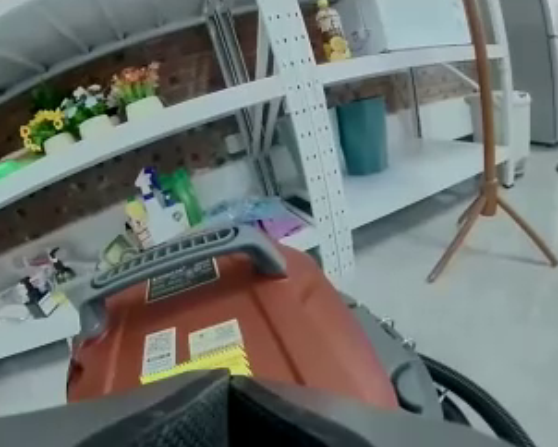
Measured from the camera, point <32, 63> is 28.8 in away.
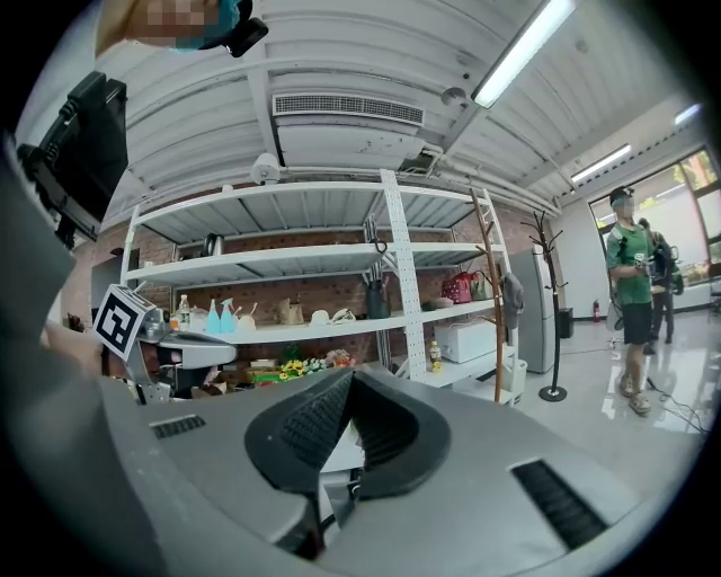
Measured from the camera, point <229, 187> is 34.5 in away.
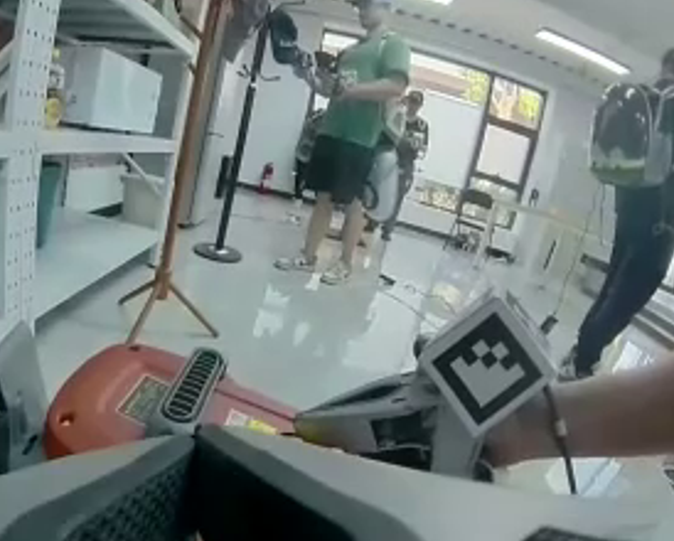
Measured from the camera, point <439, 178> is 216.3 in away.
